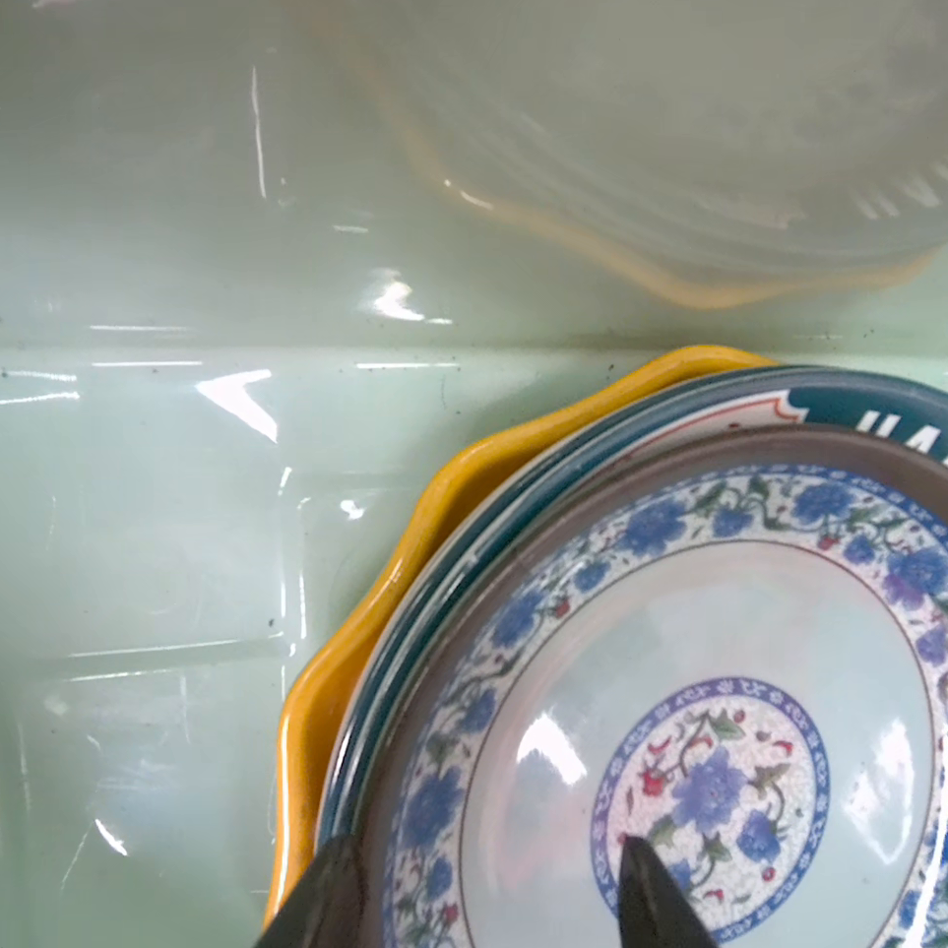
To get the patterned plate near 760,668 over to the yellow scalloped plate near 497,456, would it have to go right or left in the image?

left

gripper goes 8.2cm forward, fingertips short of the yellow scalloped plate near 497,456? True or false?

false

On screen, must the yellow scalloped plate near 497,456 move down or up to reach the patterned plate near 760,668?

down

